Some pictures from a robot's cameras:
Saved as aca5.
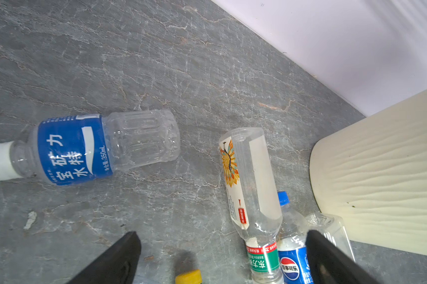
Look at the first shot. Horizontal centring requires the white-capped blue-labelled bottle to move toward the right.
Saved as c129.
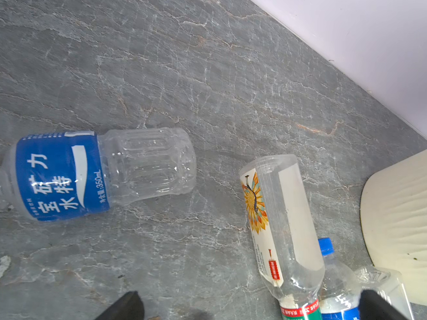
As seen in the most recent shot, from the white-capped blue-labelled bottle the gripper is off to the right.
